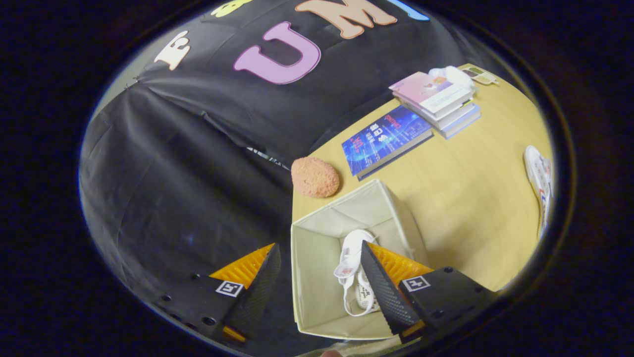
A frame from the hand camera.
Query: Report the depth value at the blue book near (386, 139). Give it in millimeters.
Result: The blue book near (386, 139) sits about 412 mm away.
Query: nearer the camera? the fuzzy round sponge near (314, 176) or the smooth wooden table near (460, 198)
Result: The smooth wooden table is in front.
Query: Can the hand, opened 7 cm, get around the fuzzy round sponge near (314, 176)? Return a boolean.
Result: False
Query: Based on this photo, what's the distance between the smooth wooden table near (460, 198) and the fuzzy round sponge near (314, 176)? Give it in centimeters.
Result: About 39.4 cm.
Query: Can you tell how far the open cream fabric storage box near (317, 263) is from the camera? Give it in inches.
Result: The open cream fabric storage box near (317, 263) sits about 11.1 in away.
